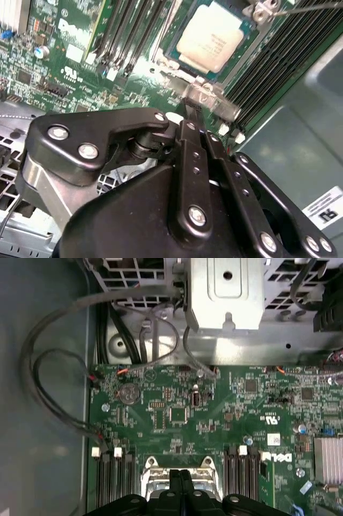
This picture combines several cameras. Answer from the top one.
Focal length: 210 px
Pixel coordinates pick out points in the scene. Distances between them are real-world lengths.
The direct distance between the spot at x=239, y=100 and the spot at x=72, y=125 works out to sixteen centimetres.
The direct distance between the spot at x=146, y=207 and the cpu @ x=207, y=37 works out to fourteen centimetres.
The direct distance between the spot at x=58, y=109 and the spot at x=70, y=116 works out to sixteen centimetres.
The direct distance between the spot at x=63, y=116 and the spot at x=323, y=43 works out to twenty centimetres.
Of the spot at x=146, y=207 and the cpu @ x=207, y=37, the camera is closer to the spot at x=146, y=207.
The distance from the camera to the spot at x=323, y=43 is seventeen centimetres.
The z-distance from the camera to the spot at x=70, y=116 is eight centimetres.
